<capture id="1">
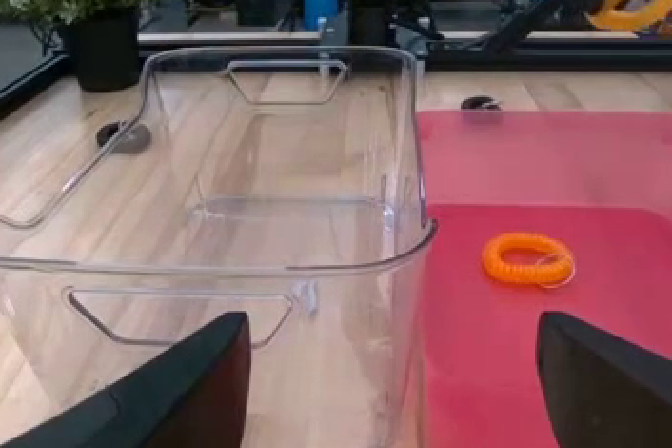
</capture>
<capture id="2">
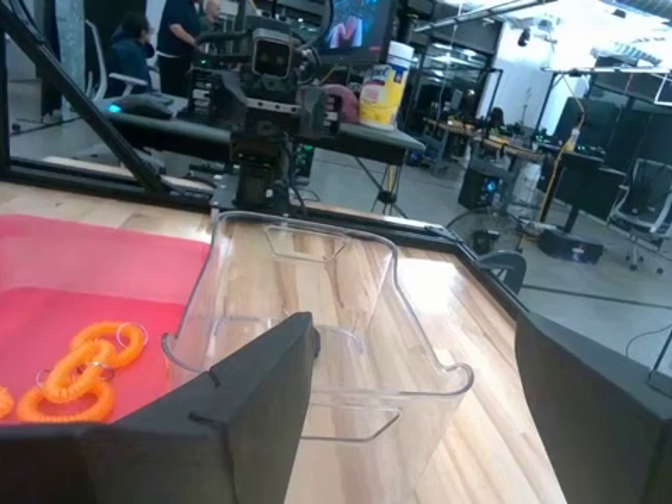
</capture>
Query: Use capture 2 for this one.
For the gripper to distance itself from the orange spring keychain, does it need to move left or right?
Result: right
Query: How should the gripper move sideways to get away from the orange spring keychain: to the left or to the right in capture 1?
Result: left
